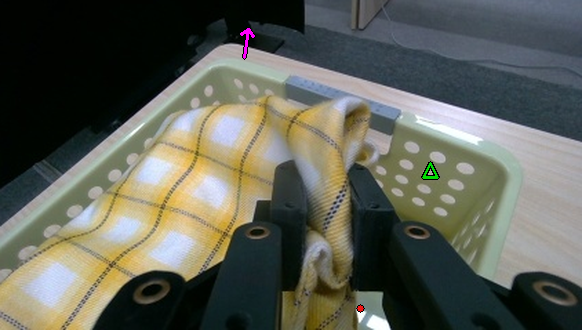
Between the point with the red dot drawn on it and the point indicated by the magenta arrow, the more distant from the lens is the point indicated by the magenta arrow.
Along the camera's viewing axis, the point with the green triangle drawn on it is 179 mm out.
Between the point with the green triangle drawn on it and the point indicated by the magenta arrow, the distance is 1451 mm.
